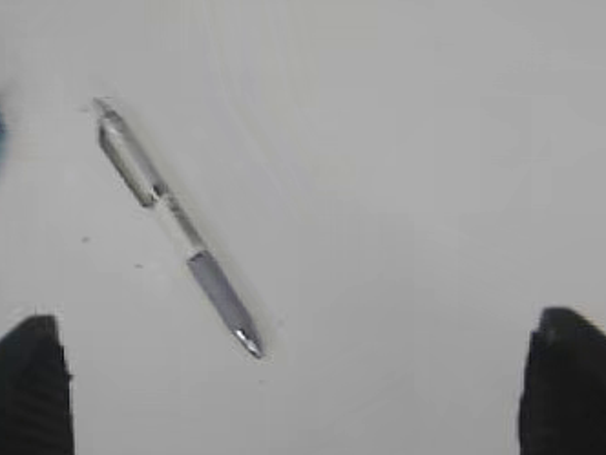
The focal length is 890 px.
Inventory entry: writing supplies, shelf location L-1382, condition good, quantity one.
**Question:** The spot at pixel <521, 203> and the spot at pixel <20, 448>: which of them is farther from the lens?
**Answer:** I'd go with the spot at pixel <521, 203>.

**Question:** Depth of the grey pen near <174, 225> from the viewer, in centimeters? No need to be exact.
**Answer:** It's 43 cm away.

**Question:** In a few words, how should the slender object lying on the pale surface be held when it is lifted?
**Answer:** Gently, across its middle

**Question:** Compute the depth of the spot at pixel <216, 152> in camera coordinates. (Unit: centimeters) No need to be exact.
**Answer:** 44 cm.

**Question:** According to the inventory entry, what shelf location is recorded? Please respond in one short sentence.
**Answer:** The recorded shelf location is L-1382.

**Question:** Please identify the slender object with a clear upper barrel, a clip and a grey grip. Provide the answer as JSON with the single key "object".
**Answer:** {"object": "pen"}

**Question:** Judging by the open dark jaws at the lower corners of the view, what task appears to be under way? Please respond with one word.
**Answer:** Grasping

**Question:** distance camera the spot at pixel <442, 320>
(Unit: centimeters) No need to be exact.
**Answer:** Roughly 43 cm from the viewpoint.

